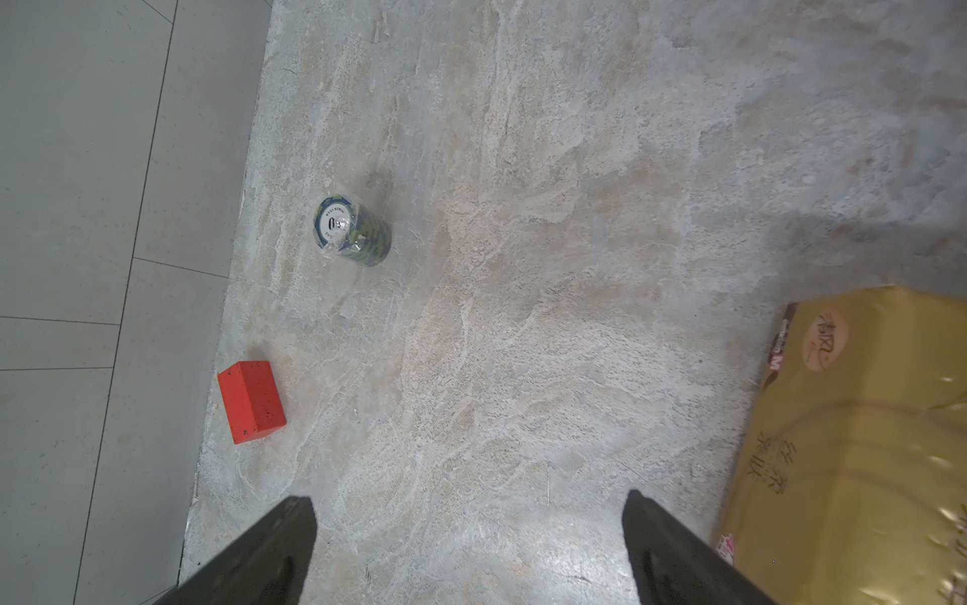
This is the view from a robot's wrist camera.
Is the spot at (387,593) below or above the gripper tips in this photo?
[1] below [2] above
[1]
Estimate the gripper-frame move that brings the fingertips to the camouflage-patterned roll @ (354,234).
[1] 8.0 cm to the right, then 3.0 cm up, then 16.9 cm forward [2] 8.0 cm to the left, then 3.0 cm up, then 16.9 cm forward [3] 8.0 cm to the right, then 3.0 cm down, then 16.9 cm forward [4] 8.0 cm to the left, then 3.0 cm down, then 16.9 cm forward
[2]
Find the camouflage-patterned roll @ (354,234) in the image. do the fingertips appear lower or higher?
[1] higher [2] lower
[2]
